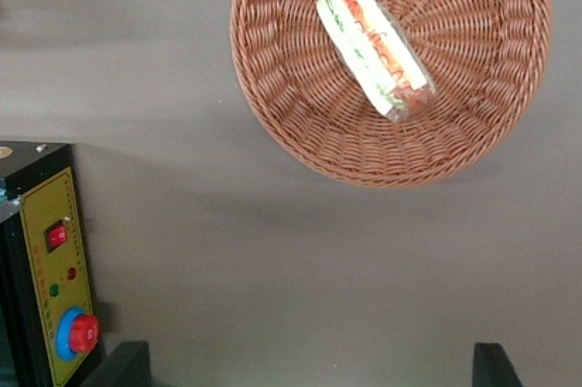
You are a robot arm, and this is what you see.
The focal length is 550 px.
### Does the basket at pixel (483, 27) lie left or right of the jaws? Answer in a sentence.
The basket at pixel (483, 27) is positioned to the gripper's right.

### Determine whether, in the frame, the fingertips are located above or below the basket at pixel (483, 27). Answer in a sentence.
In the frame, the fingertips are below the basket at pixel (483, 27).

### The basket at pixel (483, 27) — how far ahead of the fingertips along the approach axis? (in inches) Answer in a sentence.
For the fingertips to be even with the basket at pixel (483, 27), the arm must advance 15.7 in.

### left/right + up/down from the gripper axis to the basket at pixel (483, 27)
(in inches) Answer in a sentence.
The in-plane displacement from the gripper axis to the basket at pixel (483, 27) amounts to 5.5 in to the right and 5.2 in up.

